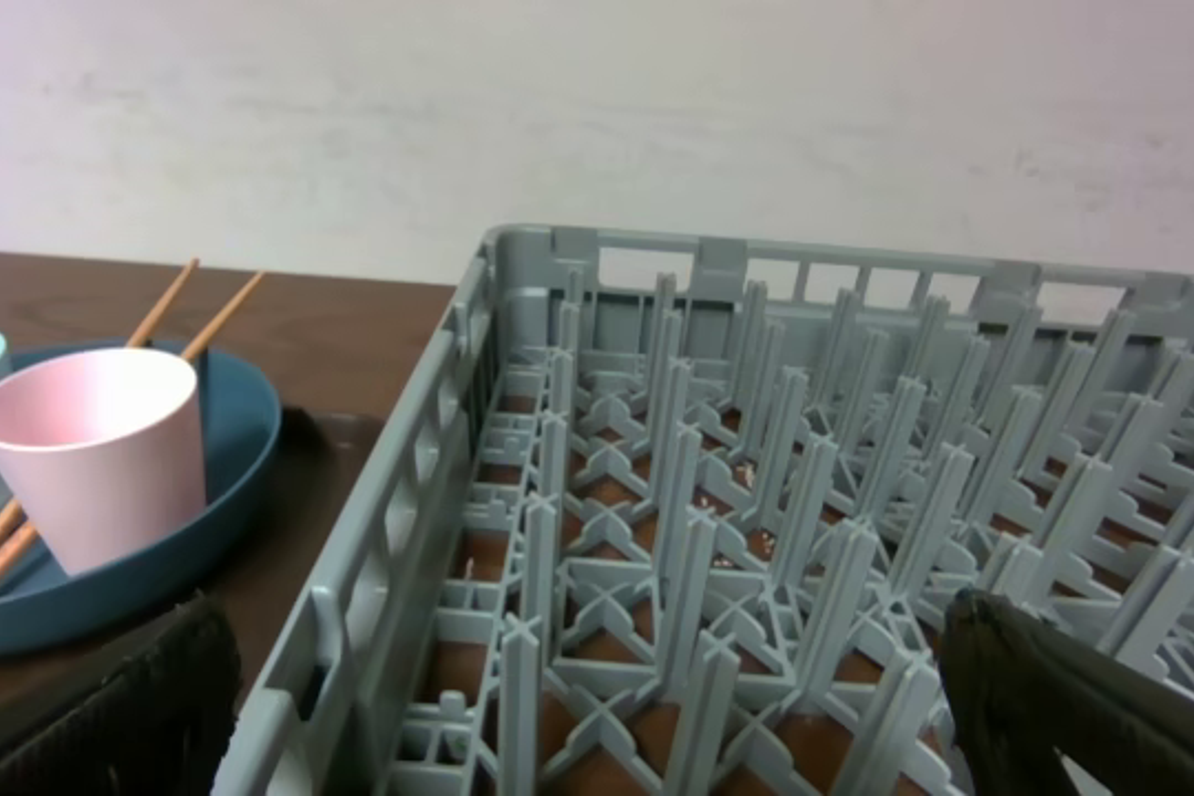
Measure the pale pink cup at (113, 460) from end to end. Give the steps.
Actual size ≈ 8.7 cm
Endpoints: (62, 357), (153, 539)
Apparent size = √((153 - 62)² + (539 - 357)²) = 203 px
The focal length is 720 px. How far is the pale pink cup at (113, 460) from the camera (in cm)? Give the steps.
Depth = focal length · actual size / apparent size = 720 · 8.7 / 203 = 30.9 cm
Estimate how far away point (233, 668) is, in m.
0.097
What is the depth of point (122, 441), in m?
0.260
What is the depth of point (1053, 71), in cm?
51.2
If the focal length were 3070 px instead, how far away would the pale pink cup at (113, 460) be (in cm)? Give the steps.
Depth = focal length · actual size / apparent size = 3070 · 8.7 / 203 = 131.6 cm
